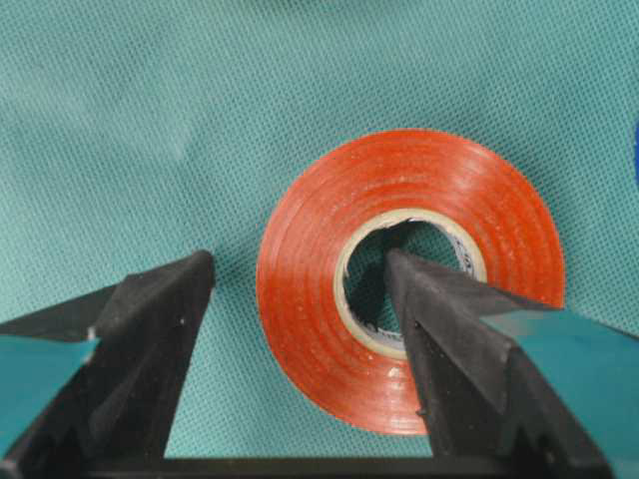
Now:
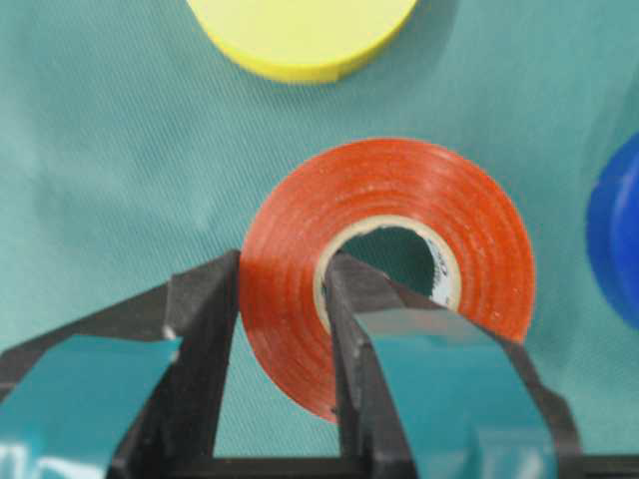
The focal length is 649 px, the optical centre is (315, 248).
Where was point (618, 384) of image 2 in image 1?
out of view
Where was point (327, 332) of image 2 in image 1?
moved
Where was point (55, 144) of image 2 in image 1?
[2, 60]
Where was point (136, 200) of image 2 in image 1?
[100, 125]
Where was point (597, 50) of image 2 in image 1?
out of view
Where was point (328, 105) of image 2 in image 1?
[326, 6]
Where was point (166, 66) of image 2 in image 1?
out of view
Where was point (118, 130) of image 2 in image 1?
[76, 42]
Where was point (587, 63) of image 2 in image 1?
out of view
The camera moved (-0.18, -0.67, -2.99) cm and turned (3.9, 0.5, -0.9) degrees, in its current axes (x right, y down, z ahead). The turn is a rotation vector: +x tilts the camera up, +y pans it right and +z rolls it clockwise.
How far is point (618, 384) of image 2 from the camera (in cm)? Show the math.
Same point in image 1: out of view, so can't triangulate
Depth ~ 20.6 cm
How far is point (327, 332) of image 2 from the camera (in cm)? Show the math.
Same point in image 1: it moved, so can't triangulate
Depth ~ 11.2 cm
